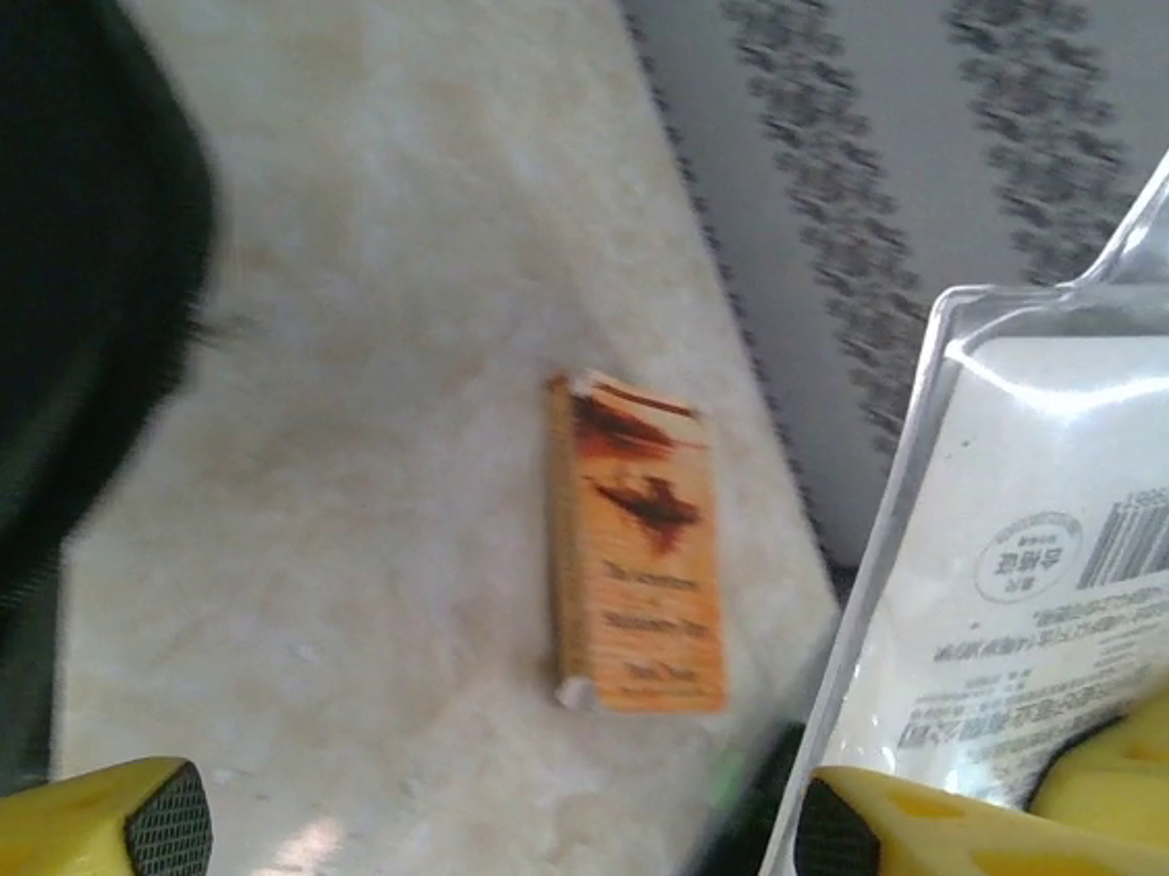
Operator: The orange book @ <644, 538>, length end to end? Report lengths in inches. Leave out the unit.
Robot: 6.8
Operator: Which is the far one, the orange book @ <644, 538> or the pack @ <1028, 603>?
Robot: orange book
